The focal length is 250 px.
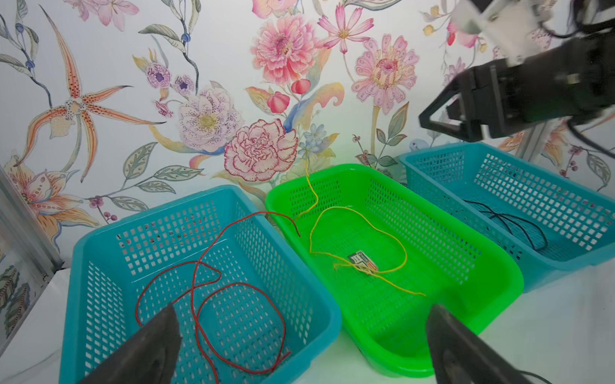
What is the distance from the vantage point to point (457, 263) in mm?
428

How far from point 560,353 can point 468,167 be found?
42.2cm

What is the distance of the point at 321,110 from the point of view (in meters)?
0.517

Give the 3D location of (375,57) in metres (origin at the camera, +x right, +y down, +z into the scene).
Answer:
(0.134, -0.251, 0.494)

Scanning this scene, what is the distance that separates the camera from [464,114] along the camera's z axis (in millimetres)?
244

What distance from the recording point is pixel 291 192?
533mm

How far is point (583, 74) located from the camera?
7.28 inches

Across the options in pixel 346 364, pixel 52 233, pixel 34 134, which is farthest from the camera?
pixel 52 233

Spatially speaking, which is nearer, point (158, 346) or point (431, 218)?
point (158, 346)

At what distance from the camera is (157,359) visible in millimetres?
84

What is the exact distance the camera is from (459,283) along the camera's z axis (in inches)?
16.74

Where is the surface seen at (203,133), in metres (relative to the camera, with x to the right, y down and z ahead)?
(-0.198, -0.106, 0.474)

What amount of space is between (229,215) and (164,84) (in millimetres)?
250

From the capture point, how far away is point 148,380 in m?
0.083

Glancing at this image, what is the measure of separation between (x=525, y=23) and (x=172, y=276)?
579mm

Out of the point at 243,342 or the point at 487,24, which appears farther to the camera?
the point at 243,342

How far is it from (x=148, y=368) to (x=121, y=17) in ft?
1.520

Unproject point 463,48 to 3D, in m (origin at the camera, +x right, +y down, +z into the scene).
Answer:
(0.340, -0.294, 0.543)

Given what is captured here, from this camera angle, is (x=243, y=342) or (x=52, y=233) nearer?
(x=243, y=342)

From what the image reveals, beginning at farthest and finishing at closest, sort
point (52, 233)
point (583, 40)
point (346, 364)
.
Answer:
point (52, 233) > point (346, 364) > point (583, 40)

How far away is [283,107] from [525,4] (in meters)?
0.362

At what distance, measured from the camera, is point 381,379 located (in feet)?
1.108

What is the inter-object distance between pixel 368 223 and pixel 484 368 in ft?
1.644
